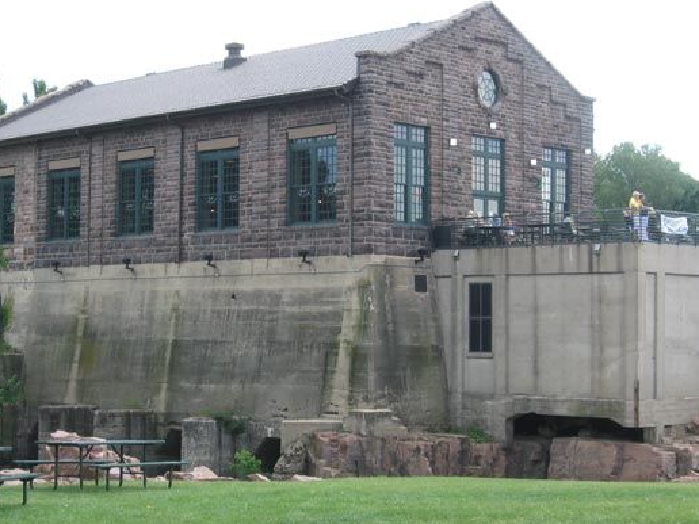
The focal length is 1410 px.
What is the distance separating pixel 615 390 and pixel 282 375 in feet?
27.4

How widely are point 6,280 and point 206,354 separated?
1052cm

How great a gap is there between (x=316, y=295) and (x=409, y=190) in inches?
142

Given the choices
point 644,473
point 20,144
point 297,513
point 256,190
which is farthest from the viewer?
point 20,144

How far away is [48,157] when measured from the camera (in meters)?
44.0

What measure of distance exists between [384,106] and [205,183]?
6.56 m

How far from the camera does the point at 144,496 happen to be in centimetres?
2241

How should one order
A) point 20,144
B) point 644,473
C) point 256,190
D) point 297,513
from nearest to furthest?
point 297,513 → point 644,473 → point 256,190 → point 20,144

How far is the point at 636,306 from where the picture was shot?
1272 inches

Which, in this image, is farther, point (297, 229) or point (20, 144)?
point (20, 144)

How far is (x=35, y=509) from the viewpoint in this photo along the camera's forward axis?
2021cm

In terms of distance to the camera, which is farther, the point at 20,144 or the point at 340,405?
the point at 20,144

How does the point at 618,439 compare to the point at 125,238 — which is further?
the point at 125,238

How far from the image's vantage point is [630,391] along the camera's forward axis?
32.2 metres

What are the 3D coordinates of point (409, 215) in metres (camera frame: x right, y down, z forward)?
(1.53, -1.17, 35.81)

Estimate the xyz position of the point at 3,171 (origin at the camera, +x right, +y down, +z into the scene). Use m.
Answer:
(-11.35, -2.98, 45.90)

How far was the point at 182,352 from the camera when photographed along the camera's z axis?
38345 millimetres

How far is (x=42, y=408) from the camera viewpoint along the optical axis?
3897cm

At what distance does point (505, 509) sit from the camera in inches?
758

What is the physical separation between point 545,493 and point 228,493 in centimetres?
510

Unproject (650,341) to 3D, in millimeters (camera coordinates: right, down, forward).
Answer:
(6993, 1854, 32832)

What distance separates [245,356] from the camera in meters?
36.5

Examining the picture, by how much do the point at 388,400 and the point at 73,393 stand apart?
1155cm
